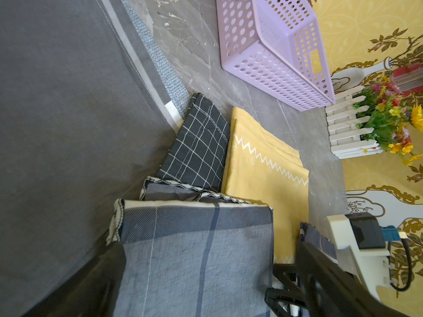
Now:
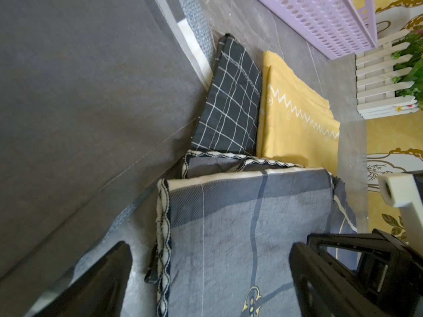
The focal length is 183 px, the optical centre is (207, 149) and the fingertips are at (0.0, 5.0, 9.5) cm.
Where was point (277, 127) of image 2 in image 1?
[240, 169]
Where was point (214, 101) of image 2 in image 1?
[183, 139]
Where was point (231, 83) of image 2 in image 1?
[200, 127]
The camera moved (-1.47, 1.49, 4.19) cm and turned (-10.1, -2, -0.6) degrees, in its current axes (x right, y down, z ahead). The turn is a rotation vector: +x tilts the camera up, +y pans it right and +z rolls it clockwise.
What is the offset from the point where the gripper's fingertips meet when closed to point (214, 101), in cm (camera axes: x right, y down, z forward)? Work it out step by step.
Same point in image 1: (183, 139)
Lens distortion: small, but non-square pixels can throw off triangulation
Depth by eye ~ 15.3 cm
Right of the camera ~ 0.5 cm
Down from the camera ~ -3.7 cm
From the fingertips = (right, down, depth) - fingertips = (0.5, -3.7, 15.3) - (0.0, 5.0, 9.5) = (0.5, -8.7, 5.8) cm
Between the fingers? no
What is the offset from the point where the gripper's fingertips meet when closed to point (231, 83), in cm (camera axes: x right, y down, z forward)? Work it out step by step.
Same point in image 1: (200, 127)
Lens distortion: small, but non-square pixels can throw off triangulation
Depth by eye ~ 16.6 cm
Right of the camera ~ 2.2 cm
Down from the camera ~ -5.6 cm
From the fingertips = (right, down, depth) - fingertips = (2.2, -5.6, 16.6) - (0.0, 5.0, 9.5) = (2.2, -10.6, 7.1) cm
Between the fingers? no
